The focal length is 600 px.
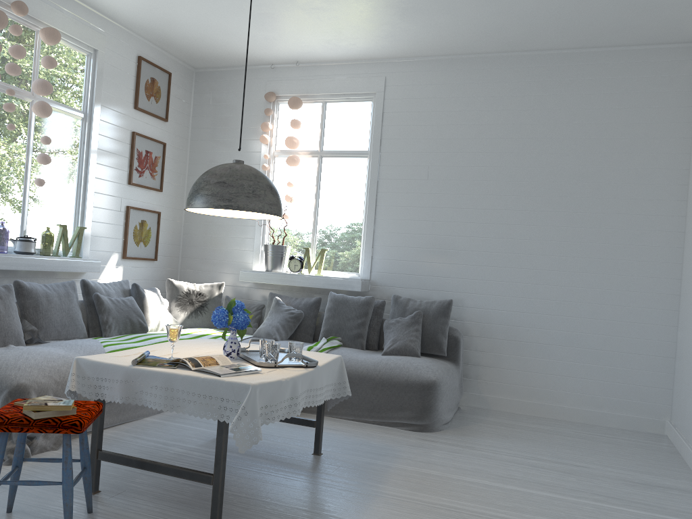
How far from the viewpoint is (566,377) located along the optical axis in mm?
5936

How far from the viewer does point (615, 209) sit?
583 cm

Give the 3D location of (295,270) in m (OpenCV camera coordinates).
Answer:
(-0.56, 0.00, 6.71)

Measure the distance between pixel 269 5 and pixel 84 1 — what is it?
182cm

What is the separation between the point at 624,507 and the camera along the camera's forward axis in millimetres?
3622

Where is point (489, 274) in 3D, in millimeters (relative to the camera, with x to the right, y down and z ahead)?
(1491, 38, 6222)

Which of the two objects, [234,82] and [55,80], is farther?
[234,82]

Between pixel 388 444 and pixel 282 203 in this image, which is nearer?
pixel 388 444

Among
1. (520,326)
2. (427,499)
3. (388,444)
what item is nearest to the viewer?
(427,499)

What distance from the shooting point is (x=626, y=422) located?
573 centimetres

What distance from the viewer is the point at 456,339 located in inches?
232

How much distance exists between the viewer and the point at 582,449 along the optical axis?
487cm

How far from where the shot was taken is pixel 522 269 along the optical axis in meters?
6.11

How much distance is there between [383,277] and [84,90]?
3604 millimetres

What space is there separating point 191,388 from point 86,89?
13.9 ft

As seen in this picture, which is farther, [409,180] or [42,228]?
[409,180]

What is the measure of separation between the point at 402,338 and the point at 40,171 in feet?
12.2

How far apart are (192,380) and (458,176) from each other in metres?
4.21

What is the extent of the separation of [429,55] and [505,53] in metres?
0.80

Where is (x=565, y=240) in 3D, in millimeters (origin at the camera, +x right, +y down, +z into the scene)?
(2187, -294, 5977)

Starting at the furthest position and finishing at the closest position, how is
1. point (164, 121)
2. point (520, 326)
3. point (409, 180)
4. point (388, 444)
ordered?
point (164, 121) → point (409, 180) → point (520, 326) → point (388, 444)

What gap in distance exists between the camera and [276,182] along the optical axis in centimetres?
718

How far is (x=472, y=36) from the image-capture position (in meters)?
5.85
